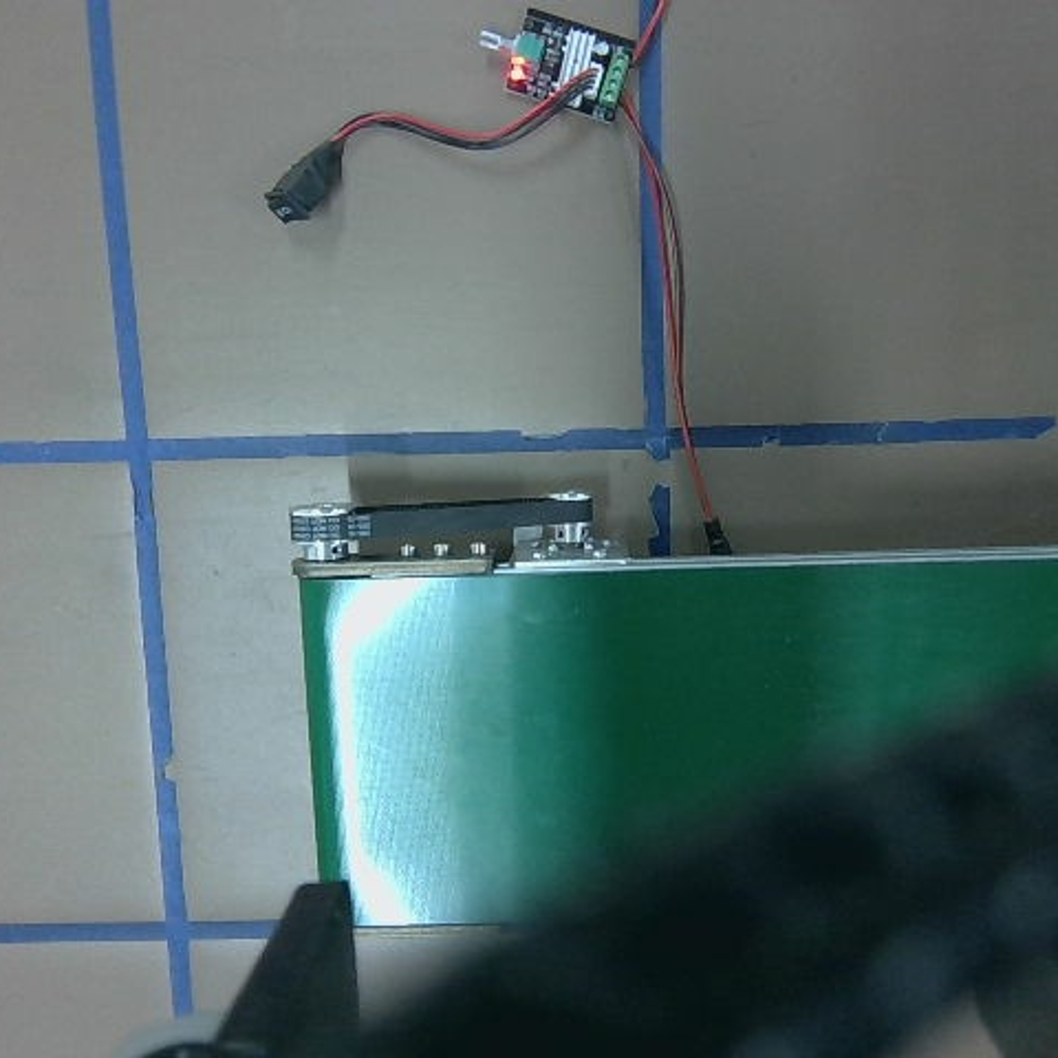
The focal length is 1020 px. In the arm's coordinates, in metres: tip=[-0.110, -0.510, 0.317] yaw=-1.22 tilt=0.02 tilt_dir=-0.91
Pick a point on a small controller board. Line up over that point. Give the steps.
Small controller board: pixel (574, 58)
Going straight down, the gripper lands at: (600, 608)
Error right in the picture ≈ -0.003 m
Error up in the picture ≈ 0.232 m
Picture right, in the arm's axes = (cos(yaw), sin(yaw)) = (cos(-1.22), sin(-1.22)) = (0.344, -0.939)
Picture up, in the arm's axes = (-sin(yaw), cos(yaw)) = (0.939, 0.344)
Move = error right × picture right + error up × picture up = -0.003 × (0.344, -0.939) + 0.232 × (0.939, 0.344) = (0.217, 0.083) m
New position = tip + move = (-0.110, -0.510) + (0.217, 0.083) = (0.107, -0.427) m
Distance to move = √(0.217² + 0.083²) = 0.232 m
Already lined up (within 0.02 m)? 0.232 ≥ 0.02, so no
